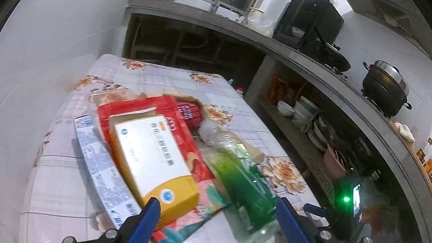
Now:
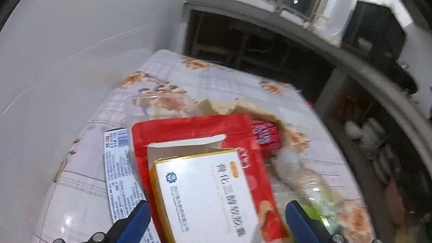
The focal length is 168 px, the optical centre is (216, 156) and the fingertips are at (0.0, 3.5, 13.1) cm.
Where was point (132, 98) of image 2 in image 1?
[87, 96]
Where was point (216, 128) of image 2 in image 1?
[150, 106]
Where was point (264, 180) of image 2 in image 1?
[189, 139]
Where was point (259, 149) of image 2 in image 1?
[183, 119]
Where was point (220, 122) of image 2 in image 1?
[153, 101]
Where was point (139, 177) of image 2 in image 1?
[103, 141]
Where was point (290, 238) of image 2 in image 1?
[217, 179]
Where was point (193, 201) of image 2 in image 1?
[138, 144]
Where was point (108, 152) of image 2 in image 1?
[79, 130]
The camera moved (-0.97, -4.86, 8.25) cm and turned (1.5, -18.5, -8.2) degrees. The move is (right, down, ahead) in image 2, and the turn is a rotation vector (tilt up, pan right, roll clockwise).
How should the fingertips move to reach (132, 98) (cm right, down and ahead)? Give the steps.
Match in image 1: (87, 96)
Lens distortion: too large to triangulate
Depth by eye ≈ 27.8 cm
Right of the camera ≈ -16.0 cm
Down from the camera ≈ -11.1 cm
Offset = (right, down, depth) - fingertips = (-16.0, -11.1, 27.8) - (0.0, 3.5, 13.1) = (-16.0, -14.6, 14.7) cm
Is that point where the fingertips would close? no
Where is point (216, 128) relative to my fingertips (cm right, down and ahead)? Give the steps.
Match in image 1: (150, 106)
Lens distortion: too large to triangulate
Depth by eye ≈ 16.7 cm
Right of the camera = (x - centre x) * depth / focal length = (216 - 216) * 16.7 / 168 = 0.0 cm
Down from the camera = (y - centre y) * depth / focal length = (128 - 156) * 16.7 / 168 = -2.8 cm
Offset = (right, down, depth) - fingertips = (0.0, -2.8, 16.7) - (0.0, 3.5, 13.1) = (0.0, -6.3, 3.6) cm
Is that point where the fingertips would close? no
